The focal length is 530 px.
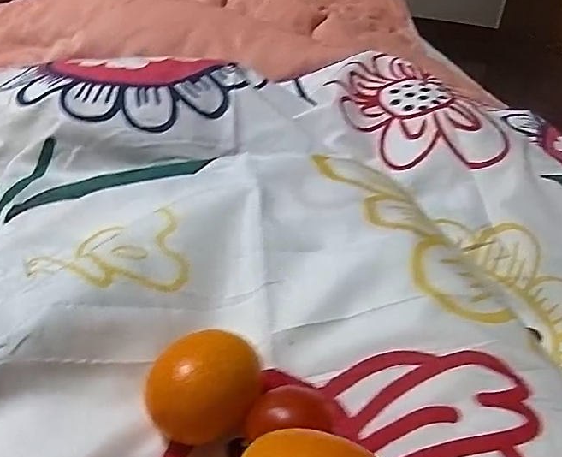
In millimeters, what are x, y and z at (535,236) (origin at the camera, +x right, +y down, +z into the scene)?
(203, -1, 391)

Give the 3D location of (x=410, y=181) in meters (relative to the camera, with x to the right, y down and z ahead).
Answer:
(0.109, -0.043, 0.445)

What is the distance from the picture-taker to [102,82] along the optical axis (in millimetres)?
394

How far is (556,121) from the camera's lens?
7.099 feet

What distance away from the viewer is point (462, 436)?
167 mm

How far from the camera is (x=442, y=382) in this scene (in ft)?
0.611

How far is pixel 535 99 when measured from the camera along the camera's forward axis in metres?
2.271

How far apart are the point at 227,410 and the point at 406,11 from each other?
1292mm

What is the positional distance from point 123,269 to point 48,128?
0.652 ft

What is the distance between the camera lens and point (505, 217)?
412mm

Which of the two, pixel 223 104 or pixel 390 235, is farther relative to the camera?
pixel 223 104

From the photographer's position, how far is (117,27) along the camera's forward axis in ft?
2.356

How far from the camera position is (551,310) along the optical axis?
0.346 metres

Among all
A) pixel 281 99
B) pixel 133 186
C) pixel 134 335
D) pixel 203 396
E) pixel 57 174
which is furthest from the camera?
pixel 281 99

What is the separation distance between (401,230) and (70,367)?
16.6cm

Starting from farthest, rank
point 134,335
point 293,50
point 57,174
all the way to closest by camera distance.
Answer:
point 293,50
point 57,174
point 134,335

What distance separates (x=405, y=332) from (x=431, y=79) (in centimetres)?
42.4

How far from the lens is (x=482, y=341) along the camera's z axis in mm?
203

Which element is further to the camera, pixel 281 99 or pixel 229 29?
pixel 229 29

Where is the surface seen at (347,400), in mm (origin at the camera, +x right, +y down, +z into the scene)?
(25, 64, 188)

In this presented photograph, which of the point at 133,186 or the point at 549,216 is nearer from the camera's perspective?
the point at 133,186

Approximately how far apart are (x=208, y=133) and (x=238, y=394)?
26.5cm

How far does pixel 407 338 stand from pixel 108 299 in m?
0.121
